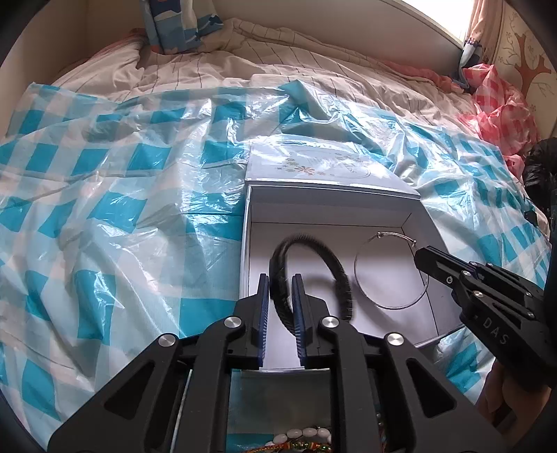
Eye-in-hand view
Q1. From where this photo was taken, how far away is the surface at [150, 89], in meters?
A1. about 0.345 m

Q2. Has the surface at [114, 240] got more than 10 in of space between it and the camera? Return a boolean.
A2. false

